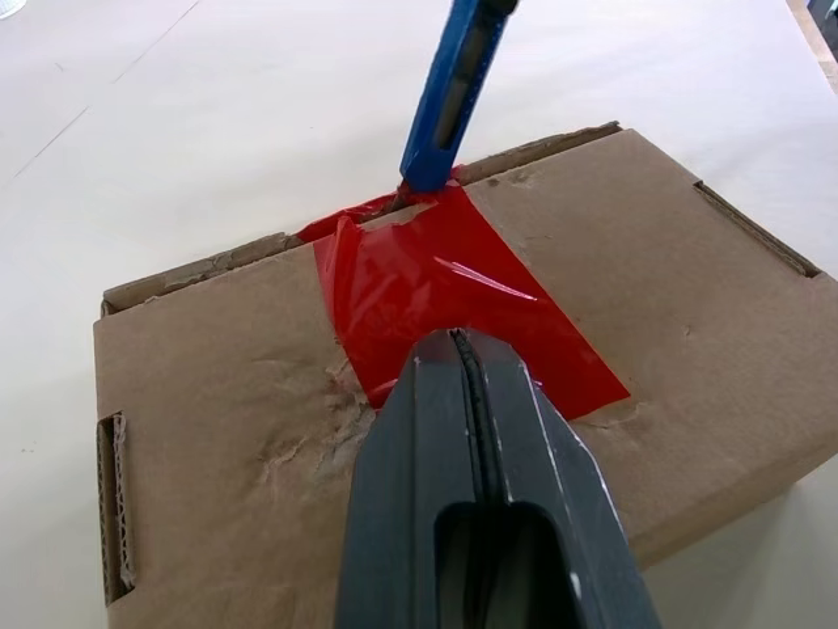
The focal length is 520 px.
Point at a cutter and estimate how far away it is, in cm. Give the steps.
Position in the image: (452, 92)
Edges: (426, 80), (476, 100)
Apparent size = √((476 − 426)² + (100 − 80)²) = 54 px
True size ≈ 1.3 cm
Depth = focal length × true size ÷ apparent size = 520 × 1.3 ÷ 54 = 12.5 cm
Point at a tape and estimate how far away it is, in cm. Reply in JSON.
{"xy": [445, 281], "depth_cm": 11.6}
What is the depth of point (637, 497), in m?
0.089
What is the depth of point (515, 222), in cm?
13.2
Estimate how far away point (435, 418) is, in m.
0.064
